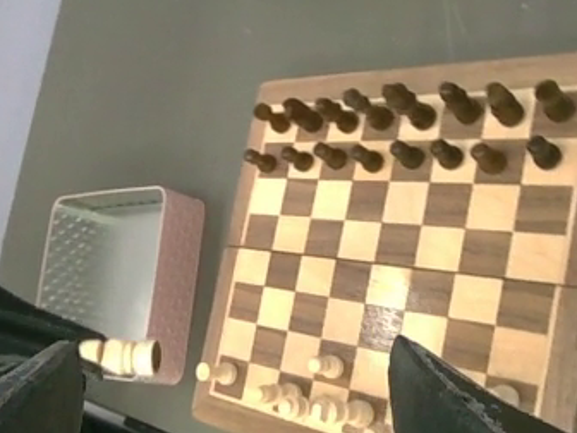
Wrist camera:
Quick check: is the board @ (488, 267) left or right of the hand in the frame?
right
Is 40 cm of forward travel enough to carry the fingertips beyond the point where they line up with the board @ (488, 267)? Write 1 for yes and 0 for no.
1
